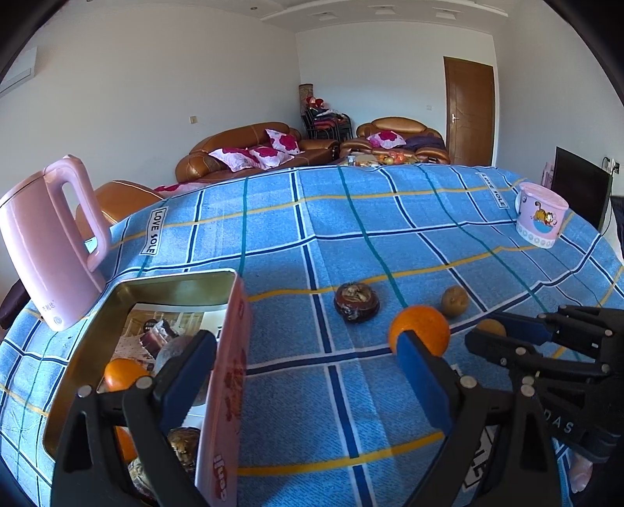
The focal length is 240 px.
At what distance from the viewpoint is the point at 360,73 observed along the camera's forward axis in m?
3.001

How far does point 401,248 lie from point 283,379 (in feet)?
0.661

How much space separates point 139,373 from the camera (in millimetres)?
142

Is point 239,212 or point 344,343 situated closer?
point 344,343

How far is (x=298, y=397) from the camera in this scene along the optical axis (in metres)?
0.145

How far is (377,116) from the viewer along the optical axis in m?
3.356

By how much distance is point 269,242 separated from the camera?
11.84 inches

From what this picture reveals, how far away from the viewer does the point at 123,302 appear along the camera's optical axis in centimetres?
20.4

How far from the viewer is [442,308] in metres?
0.185

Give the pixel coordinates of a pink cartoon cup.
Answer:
(540, 215)

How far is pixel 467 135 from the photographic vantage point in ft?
9.460

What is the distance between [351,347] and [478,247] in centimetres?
22.6

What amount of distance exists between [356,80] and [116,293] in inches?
176.92

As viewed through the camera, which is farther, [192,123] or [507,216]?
[192,123]

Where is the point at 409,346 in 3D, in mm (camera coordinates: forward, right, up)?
(95, 46, -35)

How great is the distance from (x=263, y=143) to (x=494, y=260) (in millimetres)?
2970

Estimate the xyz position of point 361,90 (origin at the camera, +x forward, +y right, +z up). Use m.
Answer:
(3.191, 0.970, 3.020)

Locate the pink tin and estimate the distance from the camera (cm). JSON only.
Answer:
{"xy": [230, 351], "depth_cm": 14.4}

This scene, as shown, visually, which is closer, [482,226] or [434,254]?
[434,254]

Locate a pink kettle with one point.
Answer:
[47,250]
